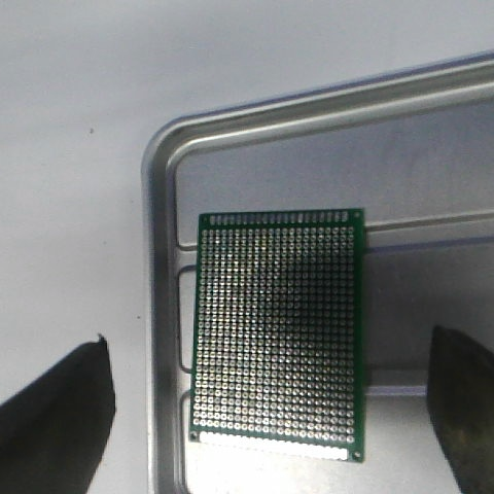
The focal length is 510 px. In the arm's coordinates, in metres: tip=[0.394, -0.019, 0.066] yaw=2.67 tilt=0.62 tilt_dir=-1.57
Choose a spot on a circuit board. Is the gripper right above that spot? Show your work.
Circuit board: at (278, 373)
Spot straight below the gripper: (324, 359)
Offset right in the picture ≈ -0.016 m
Offset up in the picture ≈ -0.005 m
Picture right, in the arm's axes = (cos(yaw), sin(yaw)) = (cos(2.67), sin(2.67)) = (-0.891, 0.454)
Picture up, in the arm's axes = (-sin(yaw), cos(yaw)) = (-0.454, -0.891)
Move = offset right × picture right + offset up × picture up = -0.016 × (-0.891, 0.454) + (-0.005) × (-0.454, -0.891) = (0.017, -0.003) m
Target = tip + move = (0.394, -0.019) + (0.017, -0.003) = (0.411, -0.022) m
Distance to move = √(0.017² + (-0.003)²) = 0.017 m
Lined up (within 0.02 m)? 0.017 < 0.02, so yes
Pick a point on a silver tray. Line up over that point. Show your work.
Silver tray: at (463, 159)
Spot straight below the gripper: (324, 359)
Offset right in the picture ≈ 0.049 m
Offset up in the picture ≈ 0.063 m
Picture right, in the arm's axes = (cos(yaw), sin(yaw)) = (cos(2.67), sin(2.67)) = (-0.891, 0.454)
Picture up, in the arm's axes = (-sin(yaw), cos(yaw)) = (-0.454, -0.891)
Move = offset right × picture right + offset up × picture up = 0.049 × (-0.891, 0.454) + 0.063 × (-0.454, -0.891) = (-0.072, -0.034) m
Target = tip + move = (0.394, -0.019) + (-0.072, -0.034) = (0.322, -0.053) m
Distance to move = √((-0.072)² + (-0.034)²) = 0.080 m
Lined up before moving (within 0.02 m)? 0.080 ≥ 0.02, so no
